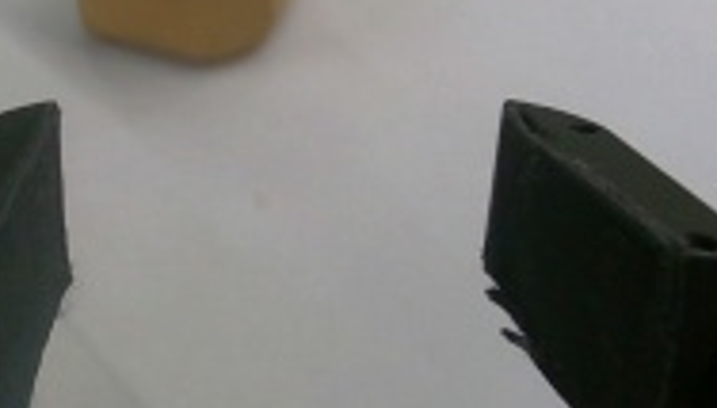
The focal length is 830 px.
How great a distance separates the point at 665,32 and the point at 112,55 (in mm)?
189

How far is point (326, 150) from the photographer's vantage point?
24.2 centimetres

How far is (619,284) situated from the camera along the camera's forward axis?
83 millimetres

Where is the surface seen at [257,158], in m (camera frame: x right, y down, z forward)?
(-0.029, -0.013, 0.236)

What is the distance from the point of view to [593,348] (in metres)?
0.088

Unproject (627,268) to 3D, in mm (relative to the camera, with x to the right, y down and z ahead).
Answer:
(24, 6, 82)

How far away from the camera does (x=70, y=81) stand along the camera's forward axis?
0.244m

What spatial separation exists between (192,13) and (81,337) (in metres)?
0.102

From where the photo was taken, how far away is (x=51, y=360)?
18.6 cm

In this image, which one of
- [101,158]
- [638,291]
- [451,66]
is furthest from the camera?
[451,66]

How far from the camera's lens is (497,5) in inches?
11.81

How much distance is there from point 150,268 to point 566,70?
15.3 cm

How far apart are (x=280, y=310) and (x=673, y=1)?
0.196 meters

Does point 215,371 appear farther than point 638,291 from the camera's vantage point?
Yes

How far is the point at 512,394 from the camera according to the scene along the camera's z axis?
0.203 m

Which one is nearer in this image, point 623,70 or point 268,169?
point 268,169

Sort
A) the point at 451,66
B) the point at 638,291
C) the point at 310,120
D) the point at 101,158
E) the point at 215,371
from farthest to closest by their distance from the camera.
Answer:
the point at 451,66 > the point at 310,120 > the point at 101,158 > the point at 215,371 > the point at 638,291

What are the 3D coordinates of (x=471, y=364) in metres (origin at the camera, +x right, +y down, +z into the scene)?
(0.025, 0.037, 0.206)

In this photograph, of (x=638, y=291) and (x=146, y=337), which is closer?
(x=638, y=291)

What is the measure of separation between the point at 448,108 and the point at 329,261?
2.78 inches

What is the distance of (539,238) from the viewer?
0.310 feet

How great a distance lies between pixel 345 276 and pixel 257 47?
0.296ft

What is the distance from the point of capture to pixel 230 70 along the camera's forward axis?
258 millimetres
